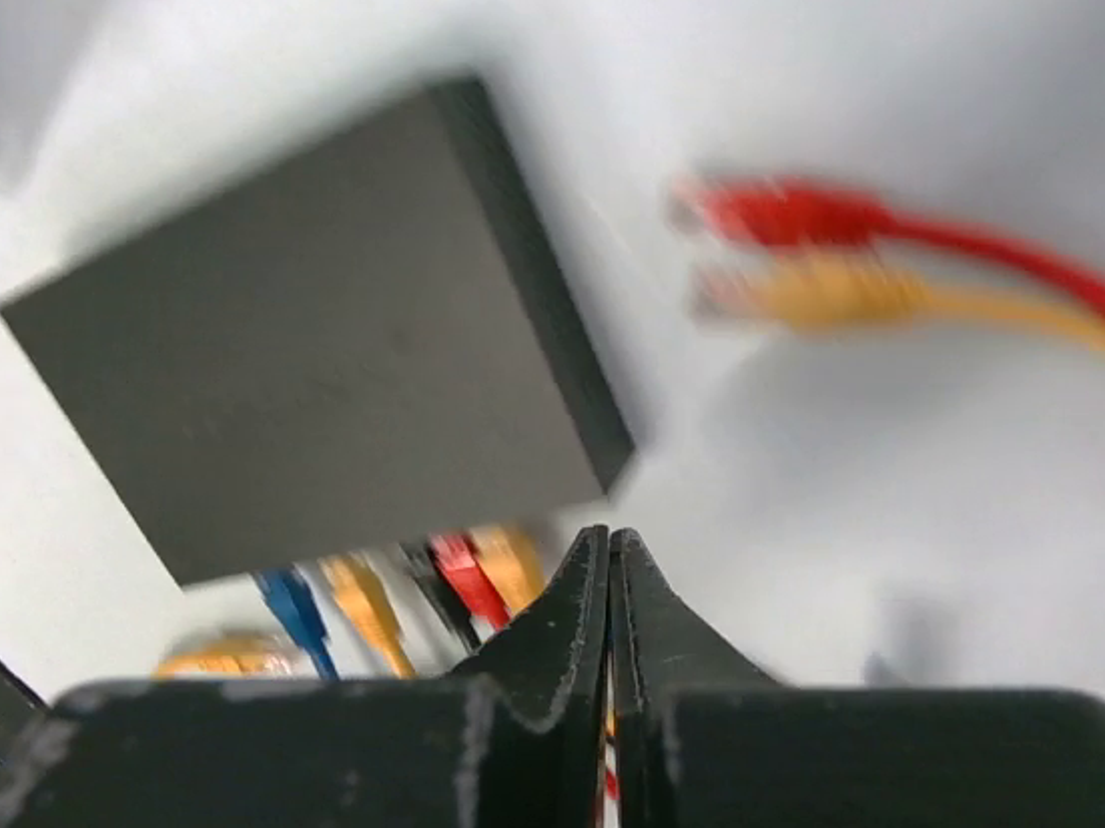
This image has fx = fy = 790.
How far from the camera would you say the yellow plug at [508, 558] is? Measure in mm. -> The yellow plug at [508, 558] sits about 206 mm away.
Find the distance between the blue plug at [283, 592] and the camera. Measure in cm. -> I'd estimate 24.1 cm.
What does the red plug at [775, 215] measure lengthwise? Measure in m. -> 0.044 m or so.
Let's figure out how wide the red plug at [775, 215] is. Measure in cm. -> Close to 1.3 cm.
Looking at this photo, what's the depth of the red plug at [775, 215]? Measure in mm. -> 153 mm.
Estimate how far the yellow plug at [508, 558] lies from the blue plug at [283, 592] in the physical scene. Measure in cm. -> It comes to 8.4 cm.
